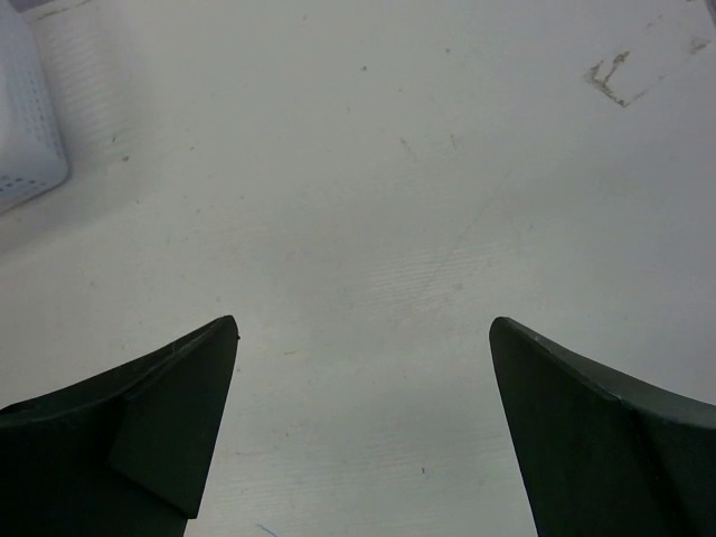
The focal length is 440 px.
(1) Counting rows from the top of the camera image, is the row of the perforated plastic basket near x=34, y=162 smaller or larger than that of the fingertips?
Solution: The row number is smaller for the perforated plastic basket near x=34, y=162.
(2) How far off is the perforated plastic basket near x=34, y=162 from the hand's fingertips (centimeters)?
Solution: The perforated plastic basket near x=34, y=162 is 39.0cm away.
